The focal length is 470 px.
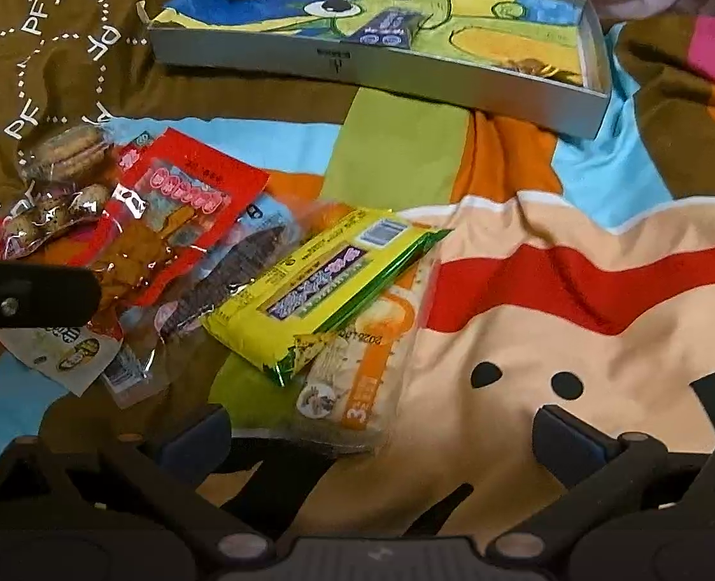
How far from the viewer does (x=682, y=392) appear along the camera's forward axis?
0.152m

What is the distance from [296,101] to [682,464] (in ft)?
1.004

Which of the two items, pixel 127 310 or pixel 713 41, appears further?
pixel 713 41

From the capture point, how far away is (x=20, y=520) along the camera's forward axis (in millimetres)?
51

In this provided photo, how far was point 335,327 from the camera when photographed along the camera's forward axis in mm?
184

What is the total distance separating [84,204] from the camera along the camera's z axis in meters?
0.258

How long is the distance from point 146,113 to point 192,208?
0.152m

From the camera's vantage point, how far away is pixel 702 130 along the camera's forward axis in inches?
9.67

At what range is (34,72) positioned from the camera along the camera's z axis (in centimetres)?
27.3

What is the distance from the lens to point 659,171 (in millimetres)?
250

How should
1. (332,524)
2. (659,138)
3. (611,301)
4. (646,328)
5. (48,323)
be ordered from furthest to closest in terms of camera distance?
(659,138) > (611,301) > (646,328) > (332,524) > (48,323)

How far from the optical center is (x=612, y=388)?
0.566 ft

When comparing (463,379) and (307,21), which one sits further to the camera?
(307,21)

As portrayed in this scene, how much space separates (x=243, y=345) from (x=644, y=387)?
0.540ft

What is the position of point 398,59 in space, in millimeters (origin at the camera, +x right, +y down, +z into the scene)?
(24, -147, 275)

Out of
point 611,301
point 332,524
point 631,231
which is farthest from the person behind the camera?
point 631,231

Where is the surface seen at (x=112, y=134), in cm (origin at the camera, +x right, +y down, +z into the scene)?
(-18.2, -11.5, 30.2)

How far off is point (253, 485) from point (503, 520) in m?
0.089

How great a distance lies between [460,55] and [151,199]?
25.4 cm

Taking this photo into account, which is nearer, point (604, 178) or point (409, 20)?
point (604, 178)

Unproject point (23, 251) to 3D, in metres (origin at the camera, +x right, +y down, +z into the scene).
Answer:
(-0.208, -0.024, 0.239)

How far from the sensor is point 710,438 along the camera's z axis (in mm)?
133

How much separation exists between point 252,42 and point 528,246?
0.231 m
